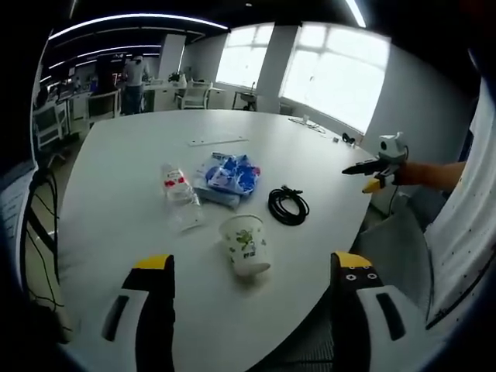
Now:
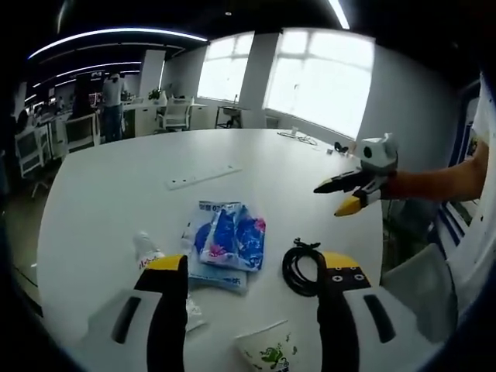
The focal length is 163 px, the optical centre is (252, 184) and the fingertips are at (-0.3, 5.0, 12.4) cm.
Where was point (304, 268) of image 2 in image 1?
[287, 206]
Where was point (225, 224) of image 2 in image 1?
[229, 165]
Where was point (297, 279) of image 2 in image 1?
[280, 210]
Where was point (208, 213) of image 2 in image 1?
[218, 161]
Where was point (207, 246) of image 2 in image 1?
[214, 178]
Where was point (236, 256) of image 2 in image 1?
[233, 181]
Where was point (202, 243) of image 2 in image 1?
[211, 176]
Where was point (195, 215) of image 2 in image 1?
[208, 161]
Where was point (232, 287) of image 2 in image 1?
[228, 202]
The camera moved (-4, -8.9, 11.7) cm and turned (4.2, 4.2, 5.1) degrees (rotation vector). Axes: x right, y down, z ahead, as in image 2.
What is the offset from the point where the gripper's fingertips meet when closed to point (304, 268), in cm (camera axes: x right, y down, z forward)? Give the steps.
Same point in image 1: (287, 206)
Lens distortion: too large to triangulate
Depth by eye: about 28.0 cm
Right of the camera: about 10.4 cm
Down from the camera: about 16.6 cm
Offset = (right, down, depth) - fingertips = (10.4, 16.6, 28.0) - (-0.3, 5.0, 12.4) = (10.7, 11.6, 15.6) cm
Between the fingers? no
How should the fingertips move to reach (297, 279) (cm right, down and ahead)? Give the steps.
Same point in image 1: (280, 210)
Lens distortion: too large to triangulate
Depth by eye: about 24.4 cm
Right of the camera: about 8.0 cm
Down from the camera: about 16.7 cm
Offset = (right, down, depth) - fingertips = (8.0, 16.7, 24.4) - (-0.3, 5.0, 12.4) = (8.3, 11.7, 12.0) cm
Between the fingers? no
